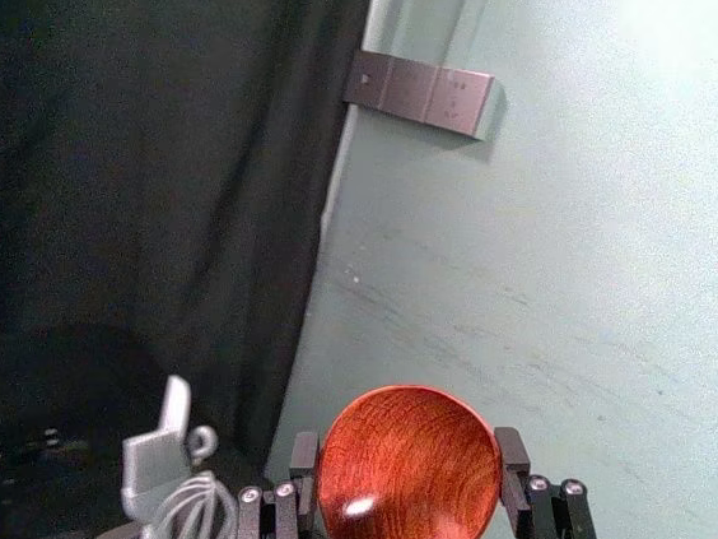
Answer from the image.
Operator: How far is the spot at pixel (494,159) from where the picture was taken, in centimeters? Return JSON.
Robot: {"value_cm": 72.9}
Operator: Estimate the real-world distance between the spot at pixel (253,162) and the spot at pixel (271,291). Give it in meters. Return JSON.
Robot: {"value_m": 0.240}
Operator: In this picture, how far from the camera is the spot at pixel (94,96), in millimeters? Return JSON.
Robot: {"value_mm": 705}
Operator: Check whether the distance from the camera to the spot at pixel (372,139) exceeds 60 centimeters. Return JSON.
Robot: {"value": true}
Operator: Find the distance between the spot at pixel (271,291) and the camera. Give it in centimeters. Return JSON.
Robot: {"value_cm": 94.4}
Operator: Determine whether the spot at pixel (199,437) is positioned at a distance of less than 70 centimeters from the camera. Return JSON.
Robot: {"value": true}
